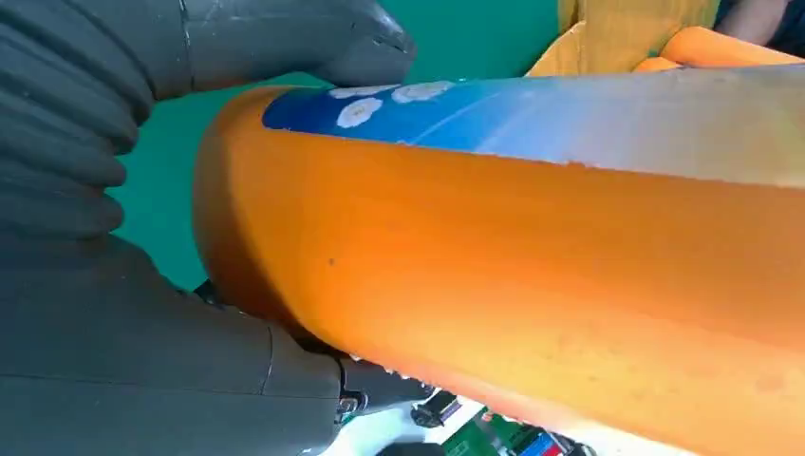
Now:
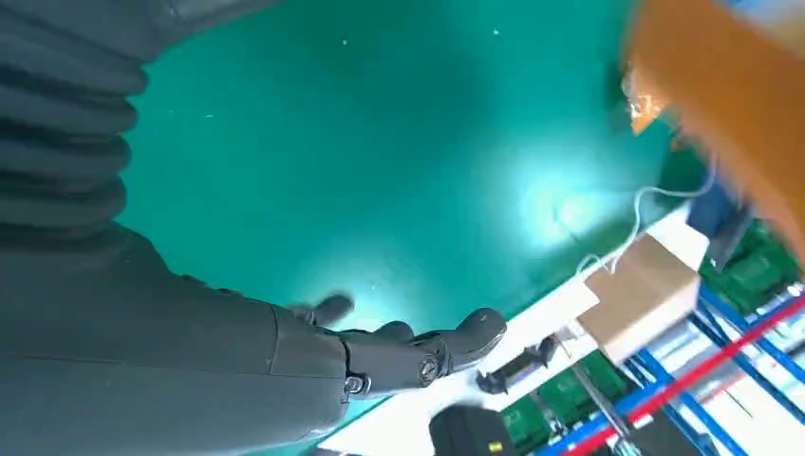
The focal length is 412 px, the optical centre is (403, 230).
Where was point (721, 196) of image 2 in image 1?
hidden
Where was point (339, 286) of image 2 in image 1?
hidden
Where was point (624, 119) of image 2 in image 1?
hidden
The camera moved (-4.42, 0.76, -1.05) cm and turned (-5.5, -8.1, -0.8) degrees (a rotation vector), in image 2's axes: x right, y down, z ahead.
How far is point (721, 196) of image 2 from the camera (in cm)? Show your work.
Same point in image 1: hidden, so can't triangulate
Depth ≈ 70.0 cm
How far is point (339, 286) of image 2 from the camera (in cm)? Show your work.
Same point in image 1: hidden, so can't triangulate
Depth ≈ 49.3 cm
